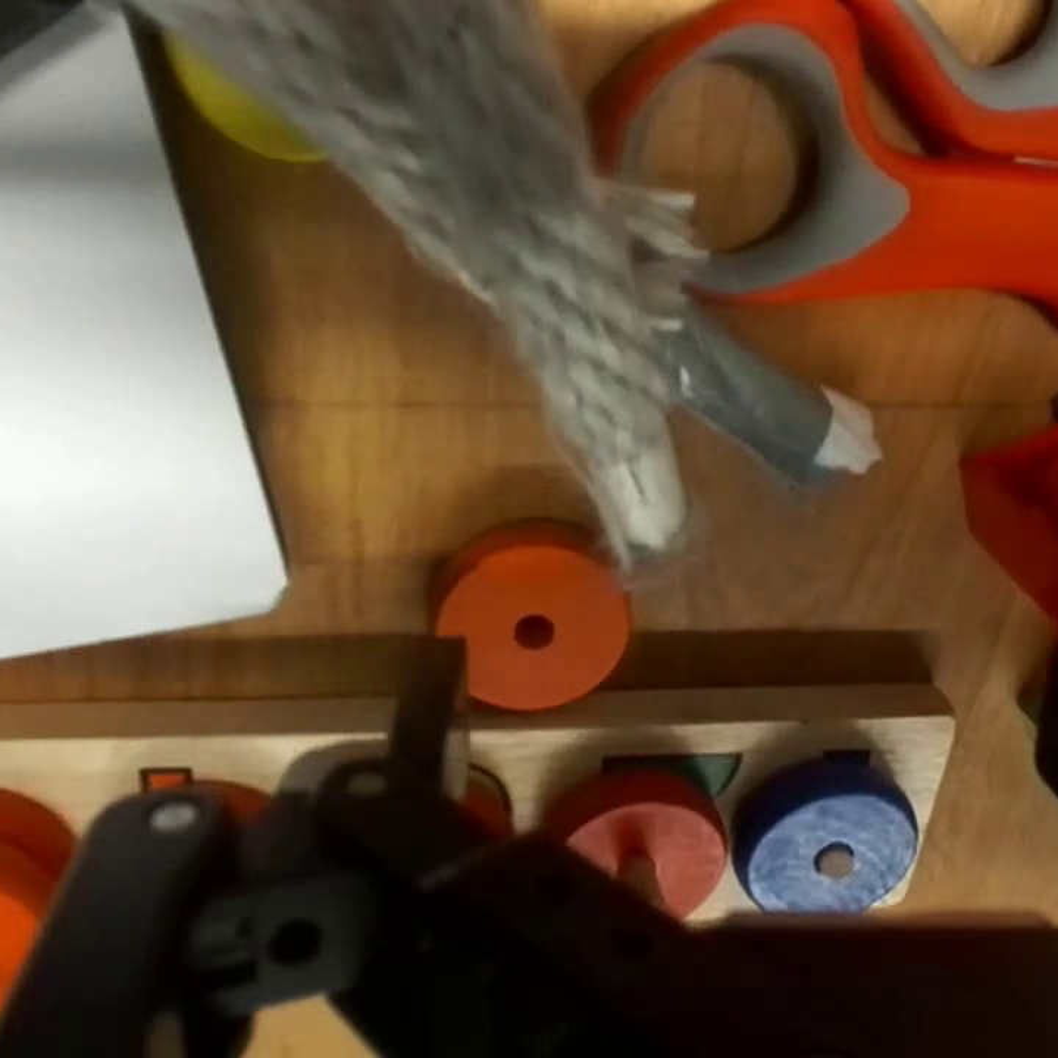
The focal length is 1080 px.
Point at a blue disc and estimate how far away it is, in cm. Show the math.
Location: (823, 820)
Edges: (733, 835), (917, 835)
Span in pixels = 917 - 733 = 184 px
Physical span ≈ 3.6 cm
Depth = focal length · physical span / span in pixels = 1080 · 3.6 / 184 = 21.1 cm
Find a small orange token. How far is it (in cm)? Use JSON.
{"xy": [535, 604], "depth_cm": 18.8}
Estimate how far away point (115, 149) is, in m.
0.134
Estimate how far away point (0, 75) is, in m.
0.128
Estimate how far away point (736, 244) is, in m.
0.173
